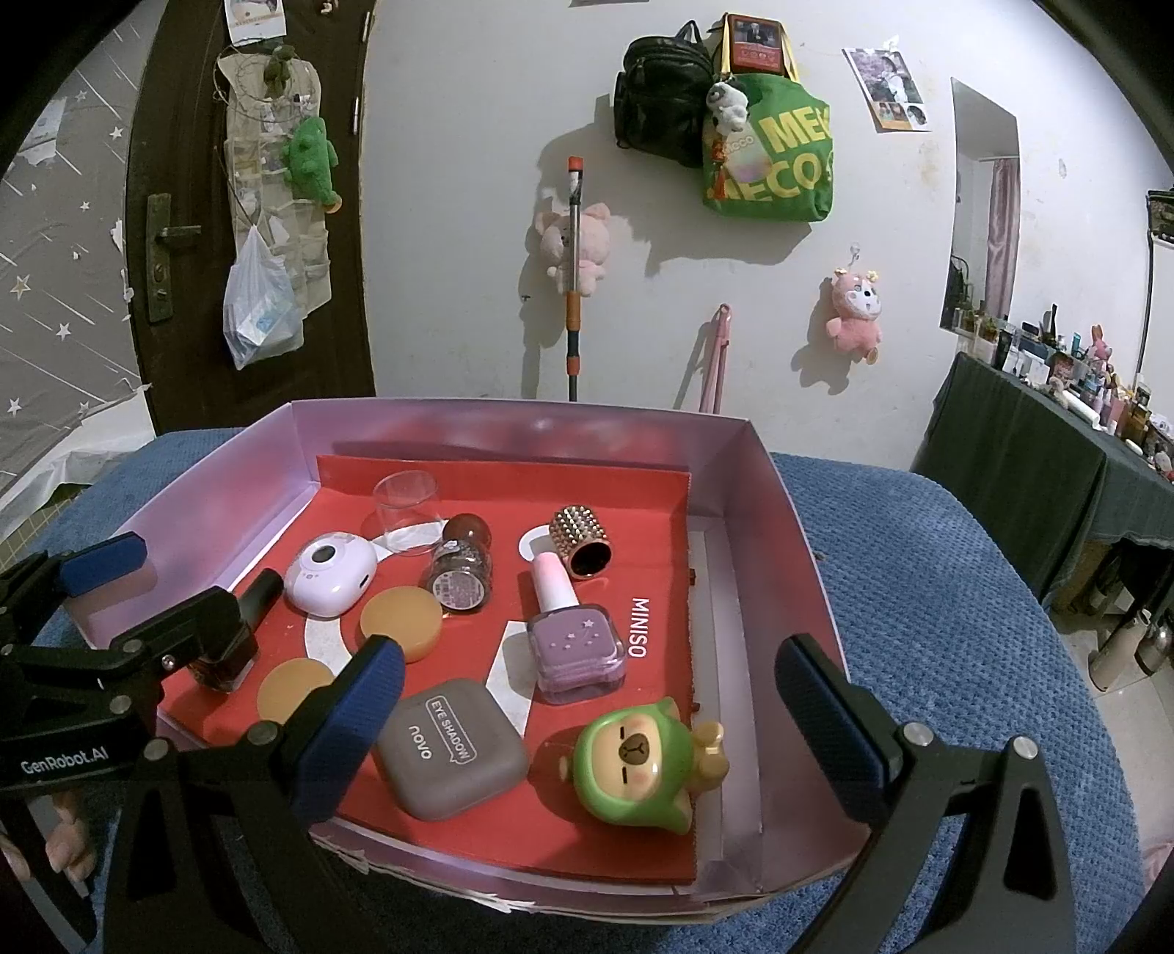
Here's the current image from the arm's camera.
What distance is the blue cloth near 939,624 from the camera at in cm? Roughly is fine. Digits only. 19
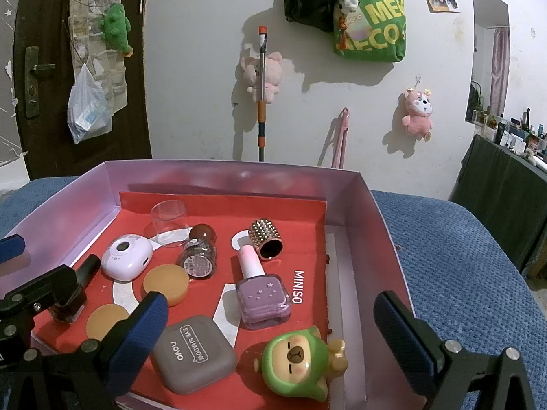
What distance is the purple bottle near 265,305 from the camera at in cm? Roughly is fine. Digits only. 16
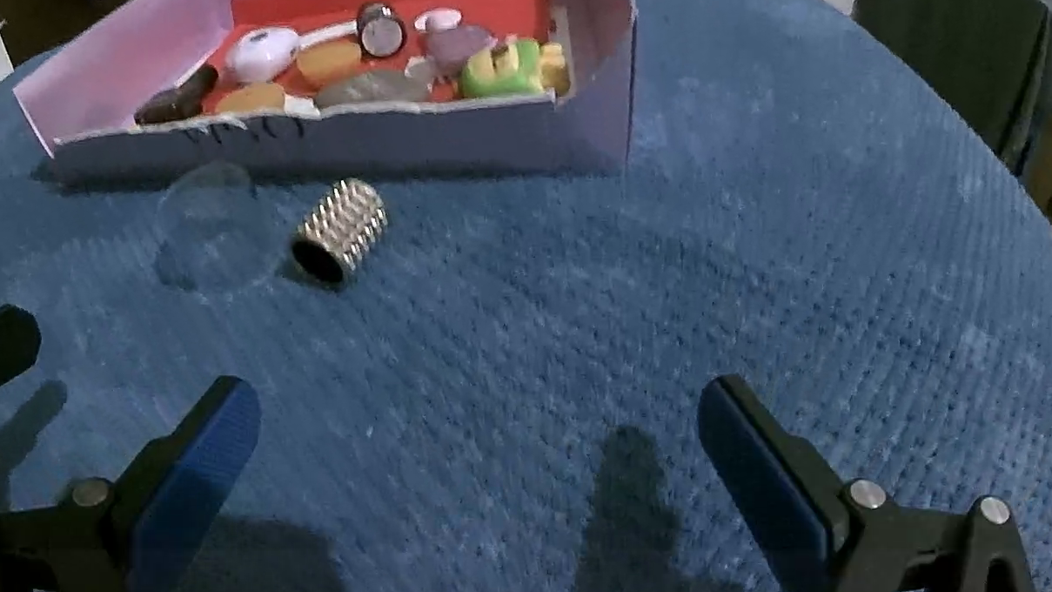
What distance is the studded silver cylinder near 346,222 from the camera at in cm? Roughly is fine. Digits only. 17
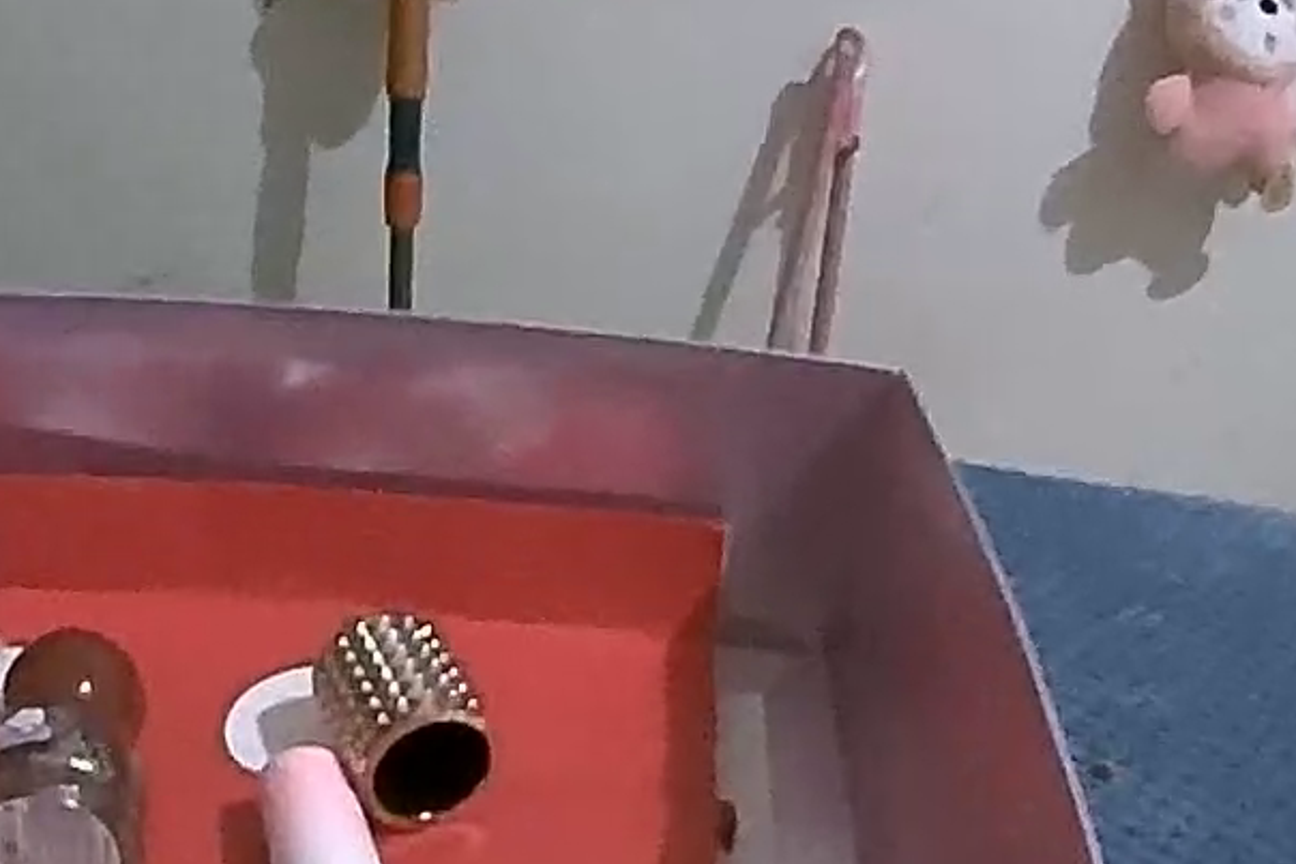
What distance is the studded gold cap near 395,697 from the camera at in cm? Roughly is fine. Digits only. 22
